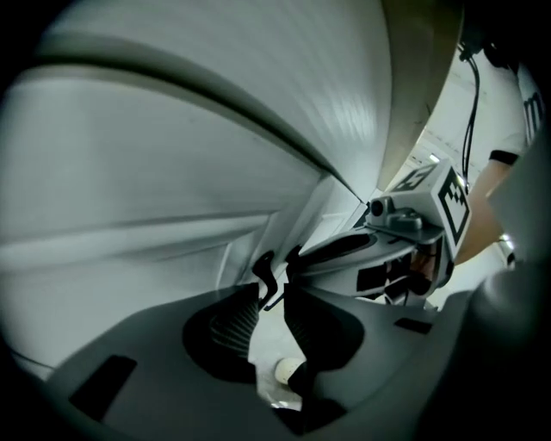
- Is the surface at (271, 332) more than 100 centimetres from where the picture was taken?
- no
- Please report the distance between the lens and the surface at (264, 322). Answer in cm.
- 55.9 centimetres
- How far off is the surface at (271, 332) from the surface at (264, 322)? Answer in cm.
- 6.0 centimetres
